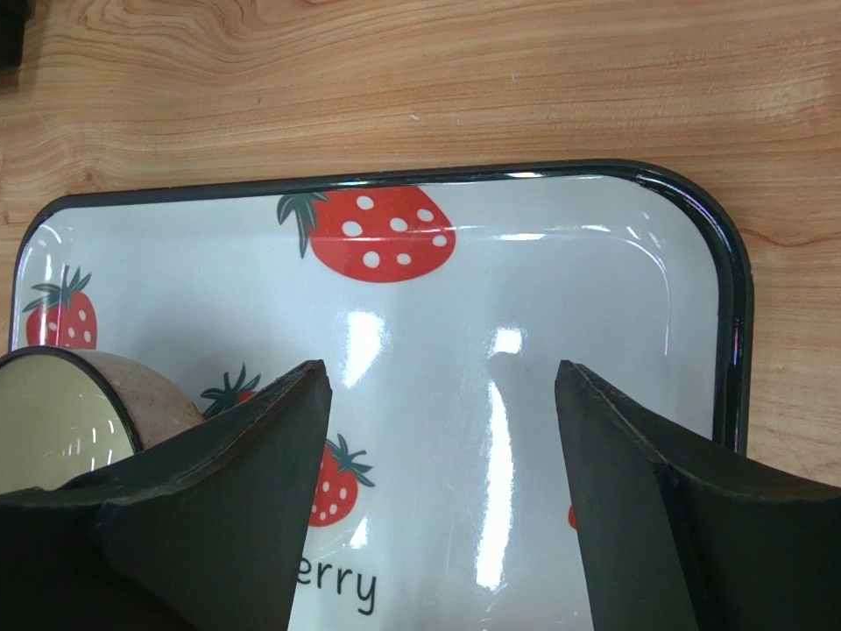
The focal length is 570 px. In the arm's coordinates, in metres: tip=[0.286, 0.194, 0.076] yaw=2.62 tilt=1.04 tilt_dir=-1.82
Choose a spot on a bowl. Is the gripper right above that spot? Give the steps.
Bowl: at (34, 421)
Spot straight below the gripper: (509, 375)
Gap right in the image ≈ -0.201 m
Gap up in the image ≈ -0.020 m
Image right, in the arm's axes = (cos(yaw), sin(yaw)) = (cos(2.62), sin(2.62)) = (-0.867, 0.498)
Image up, in the arm's axes = (-sin(yaw), cos(yaw)) = (-0.498, -0.867)
Move = gap right × image right + gap up × image up = -0.201 × (-0.867, 0.498) + (-0.020) × (-0.498, -0.867) = (0.184, -0.083) m
Target = tip + move = (0.286, 0.194) + (0.184, -0.083) = (0.470, 0.111) m
Distance to move = √(0.184² + (-0.083)²) = 0.202 m
Lined up (within 0.02 m)? 0.202 ≥ 0.02, so no
